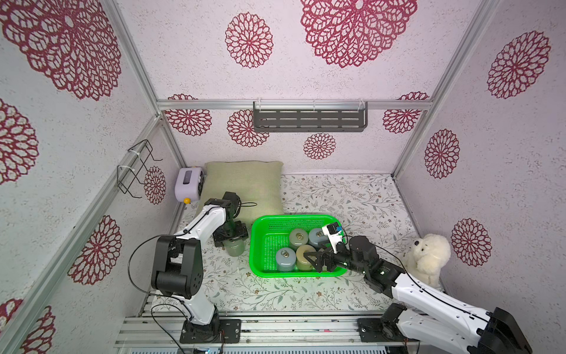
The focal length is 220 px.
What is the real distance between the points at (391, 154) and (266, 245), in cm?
82.9
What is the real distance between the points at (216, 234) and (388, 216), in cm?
80.9
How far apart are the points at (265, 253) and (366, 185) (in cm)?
66.2
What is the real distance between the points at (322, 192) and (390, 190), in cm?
36.7
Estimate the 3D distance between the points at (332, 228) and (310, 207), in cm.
42.5
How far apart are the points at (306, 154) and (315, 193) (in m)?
0.219
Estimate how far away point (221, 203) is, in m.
0.672
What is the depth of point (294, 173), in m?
1.281
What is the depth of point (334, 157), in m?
1.207
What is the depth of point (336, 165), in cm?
125.4
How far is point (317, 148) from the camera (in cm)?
116.6
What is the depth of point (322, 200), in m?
1.133
